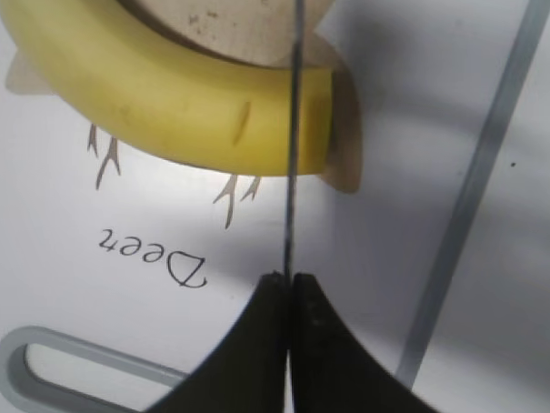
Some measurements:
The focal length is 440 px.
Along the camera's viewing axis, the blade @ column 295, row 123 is 13.2 cm out.
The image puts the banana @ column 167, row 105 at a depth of 13.4 cm.
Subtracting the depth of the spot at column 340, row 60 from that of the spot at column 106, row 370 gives 3.8 cm.
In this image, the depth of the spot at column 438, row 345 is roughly 18.2 cm.
